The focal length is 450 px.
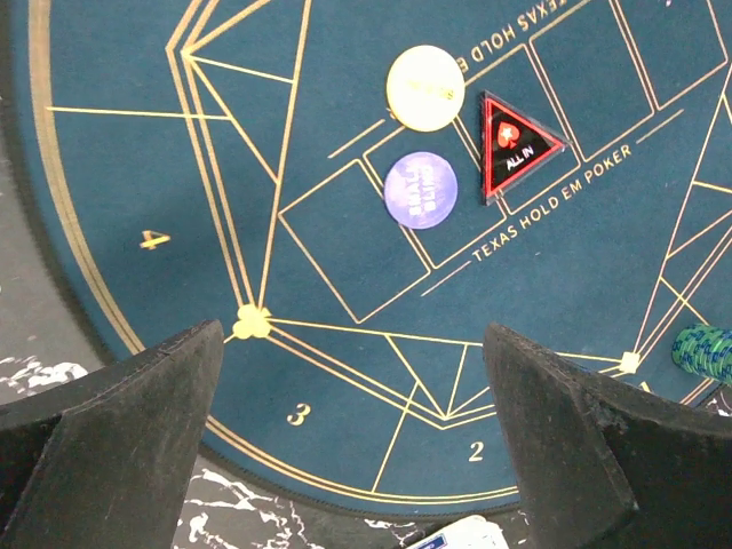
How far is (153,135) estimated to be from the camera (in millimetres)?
248

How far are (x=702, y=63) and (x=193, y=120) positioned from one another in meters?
0.336

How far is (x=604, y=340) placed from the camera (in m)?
0.342

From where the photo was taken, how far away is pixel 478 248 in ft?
0.995

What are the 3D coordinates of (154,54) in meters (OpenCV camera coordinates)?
(-0.109, -0.120, 0.239)

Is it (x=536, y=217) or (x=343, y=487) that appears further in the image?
(x=343, y=487)

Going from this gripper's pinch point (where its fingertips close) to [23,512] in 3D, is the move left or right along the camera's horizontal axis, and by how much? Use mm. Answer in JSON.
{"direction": "left", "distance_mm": 48}

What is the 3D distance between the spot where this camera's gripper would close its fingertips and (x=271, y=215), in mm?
143

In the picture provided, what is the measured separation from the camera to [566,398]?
0.091m

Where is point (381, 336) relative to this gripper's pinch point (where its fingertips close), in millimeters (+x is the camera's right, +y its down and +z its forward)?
(18, 22, 156)

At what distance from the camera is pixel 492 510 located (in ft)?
1.192

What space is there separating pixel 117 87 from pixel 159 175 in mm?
50

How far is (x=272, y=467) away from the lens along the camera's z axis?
12.34 inches

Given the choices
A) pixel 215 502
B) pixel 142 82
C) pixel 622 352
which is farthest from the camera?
pixel 622 352

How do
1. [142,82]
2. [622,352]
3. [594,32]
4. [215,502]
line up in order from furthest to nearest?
[622,352]
[215,502]
[594,32]
[142,82]

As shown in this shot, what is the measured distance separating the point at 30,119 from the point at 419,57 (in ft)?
0.714

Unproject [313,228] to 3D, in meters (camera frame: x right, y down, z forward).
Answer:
(-0.027, -0.031, 0.278)

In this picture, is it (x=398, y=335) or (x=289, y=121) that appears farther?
(x=398, y=335)

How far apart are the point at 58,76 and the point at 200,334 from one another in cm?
19.4

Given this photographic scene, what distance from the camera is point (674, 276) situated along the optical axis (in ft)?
1.115

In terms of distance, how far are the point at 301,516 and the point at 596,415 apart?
1.012 feet

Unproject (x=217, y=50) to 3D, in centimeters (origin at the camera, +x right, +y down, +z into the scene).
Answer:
(-7.7, -12.5, 24.4)

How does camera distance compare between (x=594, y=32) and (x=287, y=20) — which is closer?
(x=287, y=20)

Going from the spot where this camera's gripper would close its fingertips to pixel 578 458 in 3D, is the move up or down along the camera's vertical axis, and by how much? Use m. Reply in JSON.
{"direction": "down", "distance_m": 0.017}

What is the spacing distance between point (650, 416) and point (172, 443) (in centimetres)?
10.4

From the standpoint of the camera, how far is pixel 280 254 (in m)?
0.278

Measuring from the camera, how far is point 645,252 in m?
0.330
